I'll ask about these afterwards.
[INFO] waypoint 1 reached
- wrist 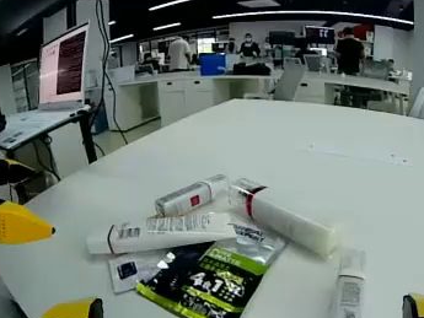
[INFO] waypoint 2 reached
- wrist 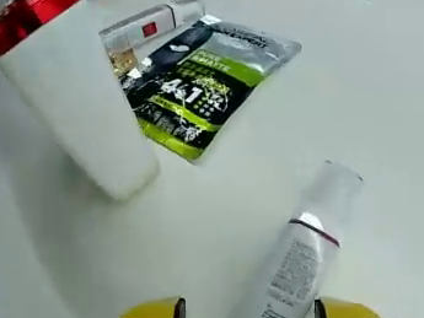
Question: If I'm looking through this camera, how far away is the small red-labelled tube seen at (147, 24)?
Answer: 0.24 m

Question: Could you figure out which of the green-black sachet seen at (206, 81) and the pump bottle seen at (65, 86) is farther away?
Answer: The green-black sachet

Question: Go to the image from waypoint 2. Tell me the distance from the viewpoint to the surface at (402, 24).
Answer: 0.26 m

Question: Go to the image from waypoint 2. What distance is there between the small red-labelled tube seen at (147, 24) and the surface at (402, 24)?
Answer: 0.33 m

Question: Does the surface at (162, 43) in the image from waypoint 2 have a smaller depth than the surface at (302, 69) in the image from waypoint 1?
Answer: Yes

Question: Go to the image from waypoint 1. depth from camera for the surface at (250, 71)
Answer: 2.61 m

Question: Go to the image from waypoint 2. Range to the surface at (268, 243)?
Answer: 0.13 m

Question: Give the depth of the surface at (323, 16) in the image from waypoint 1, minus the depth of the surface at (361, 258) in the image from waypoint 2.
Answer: 4.91 m

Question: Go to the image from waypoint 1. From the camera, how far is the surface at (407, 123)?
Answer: 0.77 m

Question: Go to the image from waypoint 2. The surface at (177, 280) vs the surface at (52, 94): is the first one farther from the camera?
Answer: Yes

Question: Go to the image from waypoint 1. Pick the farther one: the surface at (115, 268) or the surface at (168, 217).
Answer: The surface at (168, 217)

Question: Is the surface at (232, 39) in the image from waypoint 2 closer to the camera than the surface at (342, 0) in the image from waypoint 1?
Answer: Yes

